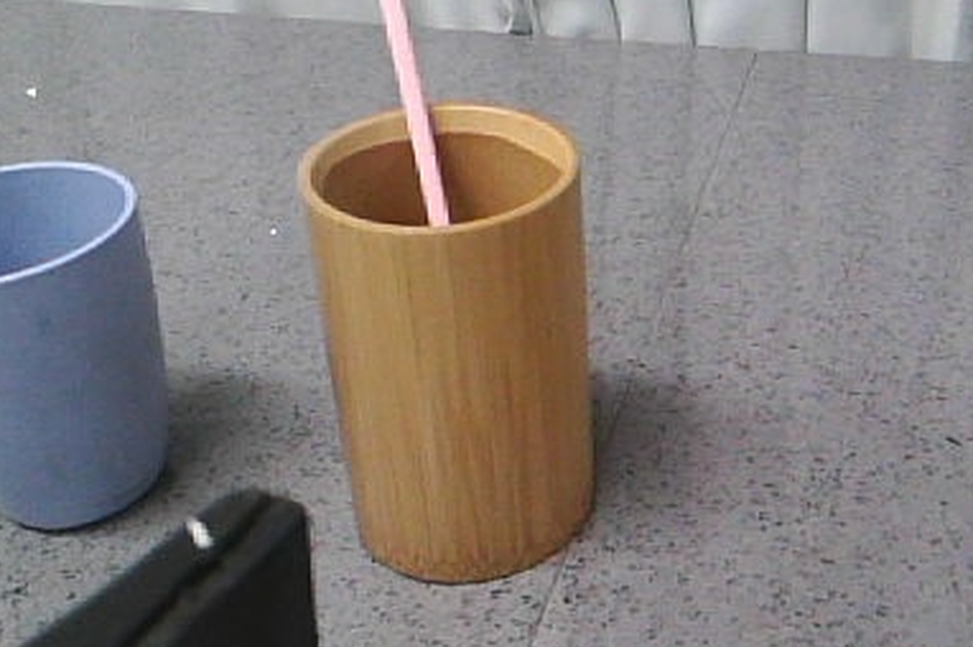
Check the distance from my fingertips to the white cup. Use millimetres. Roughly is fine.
Not in frame.
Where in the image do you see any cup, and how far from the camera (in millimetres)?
[21, 337], 371 mm
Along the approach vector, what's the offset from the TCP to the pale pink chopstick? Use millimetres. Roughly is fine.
Approximately 285 mm.
